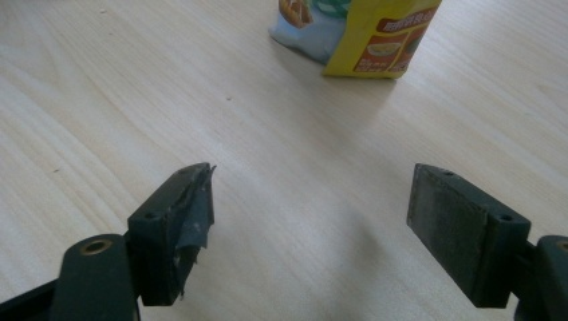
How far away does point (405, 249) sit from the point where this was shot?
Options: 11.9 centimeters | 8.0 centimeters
11.9 centimeters
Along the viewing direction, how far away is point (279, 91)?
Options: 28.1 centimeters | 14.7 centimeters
14.7 centimeters
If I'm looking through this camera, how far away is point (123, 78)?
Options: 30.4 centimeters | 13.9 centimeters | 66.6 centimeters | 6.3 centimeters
13.9 centimeters
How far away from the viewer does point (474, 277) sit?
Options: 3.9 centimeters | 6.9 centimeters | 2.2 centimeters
6.9 centimeters
